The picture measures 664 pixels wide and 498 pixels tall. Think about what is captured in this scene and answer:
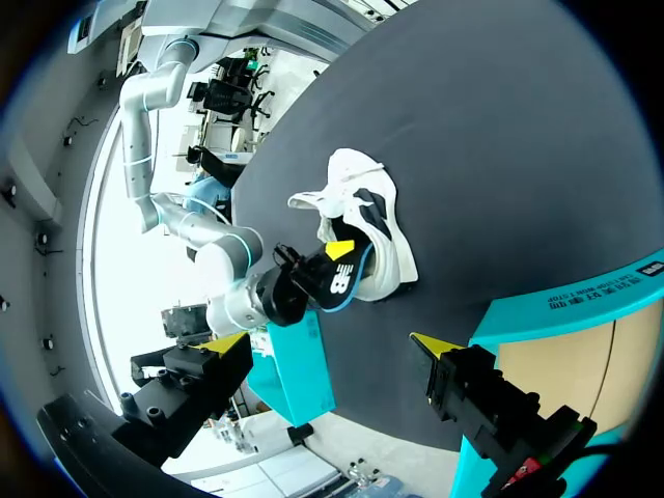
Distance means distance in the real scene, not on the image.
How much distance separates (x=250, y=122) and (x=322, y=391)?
3.720 metres

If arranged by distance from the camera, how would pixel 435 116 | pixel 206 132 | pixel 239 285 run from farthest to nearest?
pixel 206 132 > pixel 239 285 > pixel 435 116

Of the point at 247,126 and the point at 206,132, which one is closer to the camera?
the point at 206,132

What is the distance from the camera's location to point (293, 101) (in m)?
1.992

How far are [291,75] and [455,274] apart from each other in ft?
9.707

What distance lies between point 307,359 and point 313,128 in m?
0.605

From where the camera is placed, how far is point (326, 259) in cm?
32.5

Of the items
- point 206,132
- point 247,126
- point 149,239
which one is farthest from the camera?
point 247,126

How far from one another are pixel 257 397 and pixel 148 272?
2535 mm

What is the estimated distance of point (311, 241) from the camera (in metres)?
0.551

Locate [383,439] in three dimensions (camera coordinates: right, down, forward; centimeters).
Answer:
(44.9, 155.3, 130.8)

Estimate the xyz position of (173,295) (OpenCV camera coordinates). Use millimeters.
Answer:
(-2174, 569, 2455)

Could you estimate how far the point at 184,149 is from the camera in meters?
2.858

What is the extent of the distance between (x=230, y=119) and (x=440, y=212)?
10.788 ft

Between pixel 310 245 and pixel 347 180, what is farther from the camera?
pixel 310 245

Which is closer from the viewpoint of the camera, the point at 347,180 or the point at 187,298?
the point at 347,180

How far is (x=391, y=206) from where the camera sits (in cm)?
34.9

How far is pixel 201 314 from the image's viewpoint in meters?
2.345

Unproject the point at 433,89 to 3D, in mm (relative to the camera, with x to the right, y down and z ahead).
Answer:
(180, -287, 270)

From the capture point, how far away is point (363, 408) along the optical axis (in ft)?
1.433

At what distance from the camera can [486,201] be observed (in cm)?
24.3

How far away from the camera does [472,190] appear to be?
0.841 feet

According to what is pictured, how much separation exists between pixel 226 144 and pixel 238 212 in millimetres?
3375
